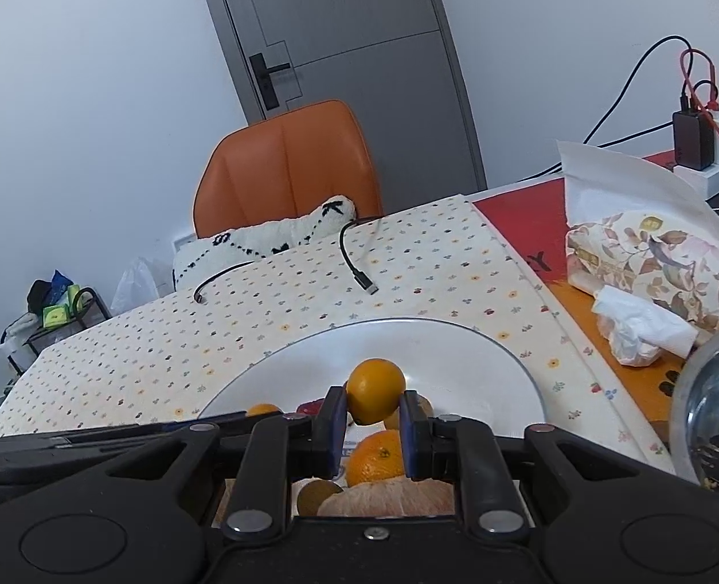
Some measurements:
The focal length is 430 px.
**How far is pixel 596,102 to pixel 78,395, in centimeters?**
about 112.7 cm

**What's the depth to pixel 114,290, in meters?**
about 1.830 m

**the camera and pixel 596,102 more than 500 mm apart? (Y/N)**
Y

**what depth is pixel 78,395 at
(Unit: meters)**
about 0.410 m

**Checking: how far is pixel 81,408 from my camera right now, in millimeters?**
about 384 mm

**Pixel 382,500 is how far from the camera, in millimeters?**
about 166 mm

